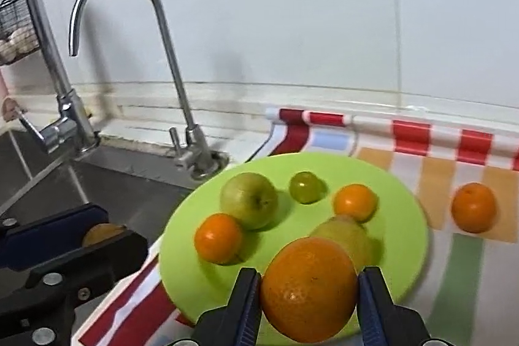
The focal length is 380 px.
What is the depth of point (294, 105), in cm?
44.0
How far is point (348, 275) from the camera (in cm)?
10.7
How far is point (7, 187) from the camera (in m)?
0.51
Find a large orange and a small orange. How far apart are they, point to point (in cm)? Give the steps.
Large orange: at (308, 296), depth ~ 10.0 cm
Small orange: at (475, 204), depth ~ 28.8 cm
Offset in the image plane ~ 13.7 cm
Depth offset = 28.8 - 10.0 = 18.8 cm
Total distance = sqrt(offset in the image plane**2 + depth offset**2) = sqrt(13.7**2 + 18.8**2) = 23.3 cm
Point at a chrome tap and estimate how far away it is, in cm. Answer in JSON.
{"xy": [56, 132], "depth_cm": 49.3}
